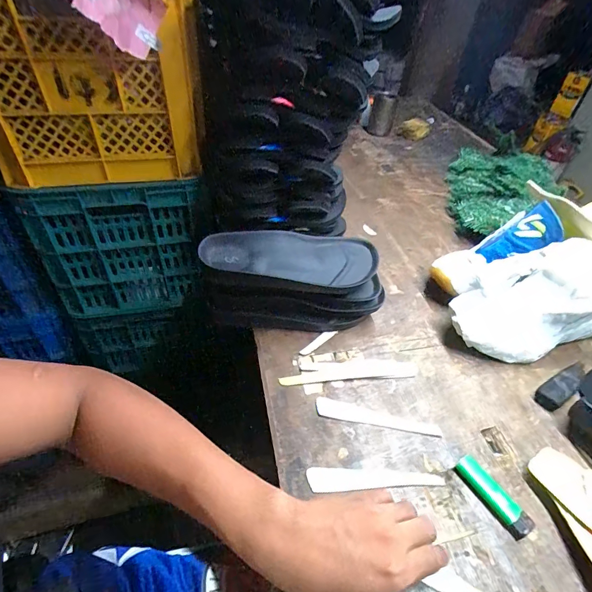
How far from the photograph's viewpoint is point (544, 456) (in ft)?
1.306

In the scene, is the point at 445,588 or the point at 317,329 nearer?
the point at 445,588

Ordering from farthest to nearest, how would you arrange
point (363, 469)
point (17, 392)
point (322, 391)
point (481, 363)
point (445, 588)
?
point (481, 363)
point (322, 391)
point (363, 469)
point (445, 588)
point (17, 392)

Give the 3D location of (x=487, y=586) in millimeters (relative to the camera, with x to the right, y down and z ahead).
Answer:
(170, 257, 321)

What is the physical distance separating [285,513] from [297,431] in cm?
13.5

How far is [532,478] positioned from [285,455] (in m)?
0.266

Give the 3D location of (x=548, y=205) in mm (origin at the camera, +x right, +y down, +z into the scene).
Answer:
(380, -136, 545)

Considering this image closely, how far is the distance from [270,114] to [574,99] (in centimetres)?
213.2

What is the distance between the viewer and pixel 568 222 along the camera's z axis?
517mm

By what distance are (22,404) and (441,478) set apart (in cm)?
40.2

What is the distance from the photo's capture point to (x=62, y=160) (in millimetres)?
589

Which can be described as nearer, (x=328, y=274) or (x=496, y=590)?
(x=496, y=590)

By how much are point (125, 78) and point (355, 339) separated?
510 millimetres

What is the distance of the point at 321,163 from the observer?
602 mm

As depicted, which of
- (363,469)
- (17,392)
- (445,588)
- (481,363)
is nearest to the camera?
(17,392)

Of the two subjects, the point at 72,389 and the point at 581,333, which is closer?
the point at 72,389

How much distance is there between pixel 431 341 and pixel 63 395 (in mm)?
456

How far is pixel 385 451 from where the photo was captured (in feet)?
1.333

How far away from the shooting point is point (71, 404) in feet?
1.047

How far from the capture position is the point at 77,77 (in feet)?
1.671

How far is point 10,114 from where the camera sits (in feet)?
1.719

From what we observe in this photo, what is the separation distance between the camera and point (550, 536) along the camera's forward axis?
35.3cm

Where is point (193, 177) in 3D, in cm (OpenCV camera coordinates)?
(-18.6, -21.5, 65.7)
